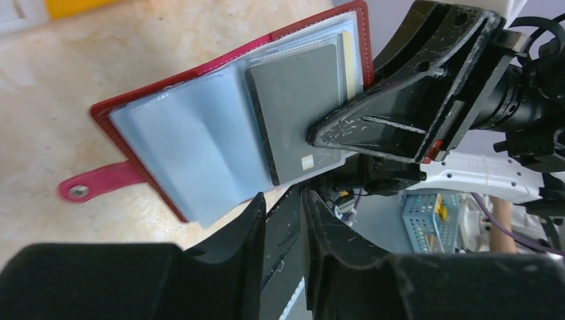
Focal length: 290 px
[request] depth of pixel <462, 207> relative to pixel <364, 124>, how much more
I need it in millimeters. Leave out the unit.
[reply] 1048
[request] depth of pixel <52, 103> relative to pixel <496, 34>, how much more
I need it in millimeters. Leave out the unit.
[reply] 53
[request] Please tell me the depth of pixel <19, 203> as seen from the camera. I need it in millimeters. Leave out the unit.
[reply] 202
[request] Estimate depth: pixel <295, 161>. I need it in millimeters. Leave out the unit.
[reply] 196
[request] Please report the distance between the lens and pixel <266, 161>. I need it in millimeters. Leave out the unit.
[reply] 191
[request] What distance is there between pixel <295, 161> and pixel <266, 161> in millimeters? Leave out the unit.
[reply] 20
